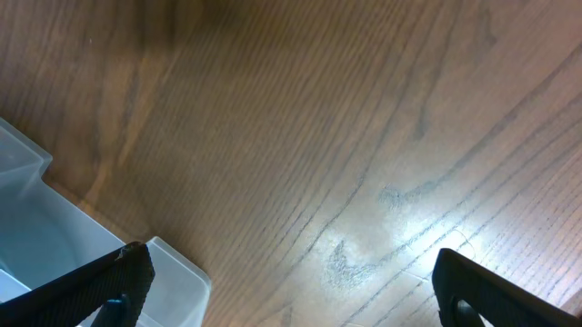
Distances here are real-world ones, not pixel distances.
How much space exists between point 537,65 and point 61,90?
0.34 m

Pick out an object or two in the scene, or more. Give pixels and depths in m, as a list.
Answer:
- container [55, 226]: 0.242 m

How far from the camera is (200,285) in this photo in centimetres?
25.0

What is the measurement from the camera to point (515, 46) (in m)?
0.20

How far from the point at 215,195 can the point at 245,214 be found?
28mm

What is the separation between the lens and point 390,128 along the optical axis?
214mm

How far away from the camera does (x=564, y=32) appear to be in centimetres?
19.3

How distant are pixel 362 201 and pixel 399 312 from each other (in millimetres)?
106

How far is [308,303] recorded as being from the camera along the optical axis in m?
0.25

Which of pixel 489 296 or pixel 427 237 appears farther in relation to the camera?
pixel 427 237

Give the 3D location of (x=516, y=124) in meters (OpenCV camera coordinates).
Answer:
(0.162, -0.027, 0.208)

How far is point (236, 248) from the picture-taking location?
24.4cm

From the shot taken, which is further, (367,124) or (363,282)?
(363,282)

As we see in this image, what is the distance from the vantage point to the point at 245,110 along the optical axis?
217 mm

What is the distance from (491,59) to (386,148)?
0.300 ft

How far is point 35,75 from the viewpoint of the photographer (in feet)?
0.72

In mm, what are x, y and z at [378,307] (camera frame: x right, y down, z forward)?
(77, 123, 249)
